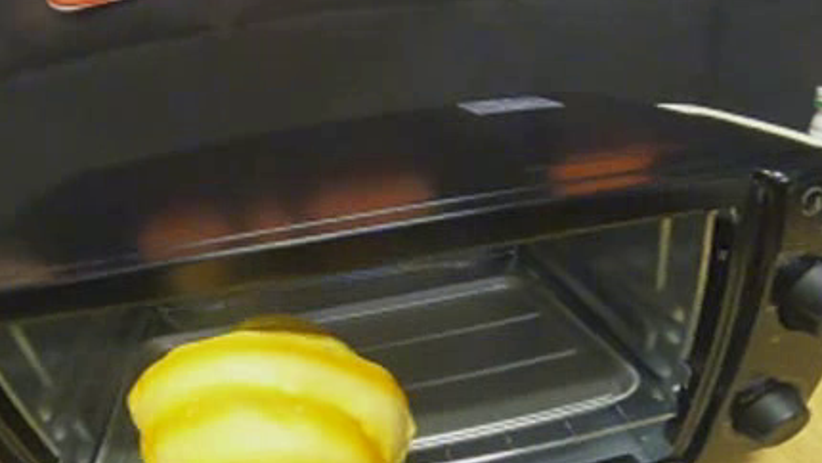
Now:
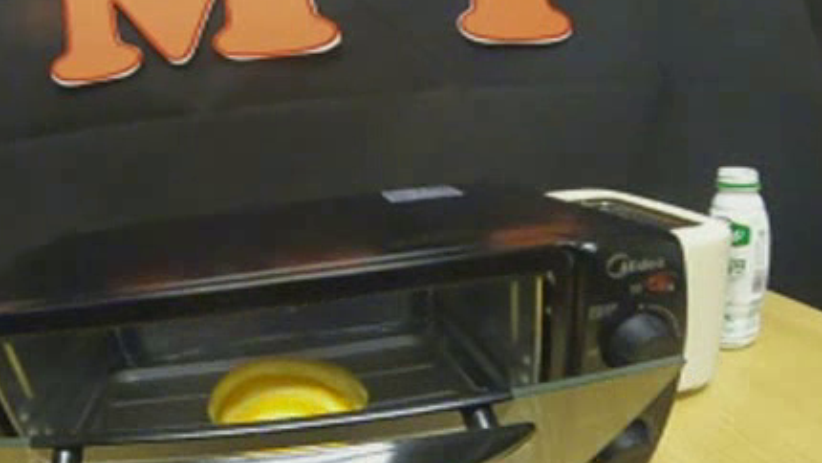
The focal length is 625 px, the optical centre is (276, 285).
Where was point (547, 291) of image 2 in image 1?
[721, 232]
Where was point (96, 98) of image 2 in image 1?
[100, 21]
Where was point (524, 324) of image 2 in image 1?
[679, 272]
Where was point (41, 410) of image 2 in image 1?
[64, 400]
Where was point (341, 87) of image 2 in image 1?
out of view
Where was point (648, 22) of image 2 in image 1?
out of view
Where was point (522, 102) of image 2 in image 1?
[572, 12]
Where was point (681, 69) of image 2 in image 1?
out of view
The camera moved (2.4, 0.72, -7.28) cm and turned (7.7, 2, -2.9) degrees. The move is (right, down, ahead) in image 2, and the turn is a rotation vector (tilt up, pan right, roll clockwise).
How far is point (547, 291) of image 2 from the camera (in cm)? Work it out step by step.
Same point in image 1: (721, 232)
Lens distortion: too large to triangulate
Depth ≈ 23.6 cm
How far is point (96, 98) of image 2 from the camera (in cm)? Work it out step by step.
Same point in image 1: (100, 21)
Lens distortion: too large to triangulate
Depth ≈ 78.2 cm
